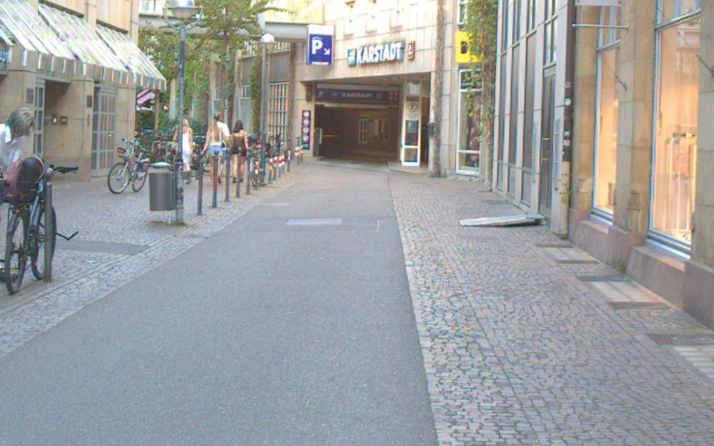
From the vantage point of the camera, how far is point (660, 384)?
26.0ft

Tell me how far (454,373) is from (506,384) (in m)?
0.40

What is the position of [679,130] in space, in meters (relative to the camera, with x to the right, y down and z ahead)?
(3.39, -0.94, 13.88)

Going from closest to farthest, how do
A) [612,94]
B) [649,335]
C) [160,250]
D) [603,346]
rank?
[603,346], [649,335], [160,250], [612,94]

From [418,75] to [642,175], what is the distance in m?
31.2

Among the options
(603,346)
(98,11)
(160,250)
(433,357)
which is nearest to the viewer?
(433,357)

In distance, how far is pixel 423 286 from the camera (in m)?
12.5

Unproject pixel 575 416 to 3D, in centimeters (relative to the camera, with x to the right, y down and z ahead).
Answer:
(115, 96, 701)

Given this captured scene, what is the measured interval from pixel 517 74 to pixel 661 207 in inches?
535

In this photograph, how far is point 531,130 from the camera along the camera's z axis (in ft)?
79.9

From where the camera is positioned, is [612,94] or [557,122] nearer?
[612,94]

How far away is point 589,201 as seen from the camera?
58.4 feet

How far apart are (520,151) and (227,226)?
692 cm

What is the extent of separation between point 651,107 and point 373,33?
111ft

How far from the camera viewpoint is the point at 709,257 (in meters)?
10.7

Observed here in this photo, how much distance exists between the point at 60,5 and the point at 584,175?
1463 centimetres

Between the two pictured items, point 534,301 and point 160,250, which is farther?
point 160,250

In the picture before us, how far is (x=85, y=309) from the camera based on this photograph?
10.7 m

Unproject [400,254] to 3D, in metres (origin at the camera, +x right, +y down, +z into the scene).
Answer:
(0.51, 0.35, 15.47)

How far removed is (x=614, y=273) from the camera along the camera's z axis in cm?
1392

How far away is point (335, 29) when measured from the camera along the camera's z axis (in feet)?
167

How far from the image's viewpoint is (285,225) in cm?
2053

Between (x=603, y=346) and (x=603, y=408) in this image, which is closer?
(x=603, y=408)
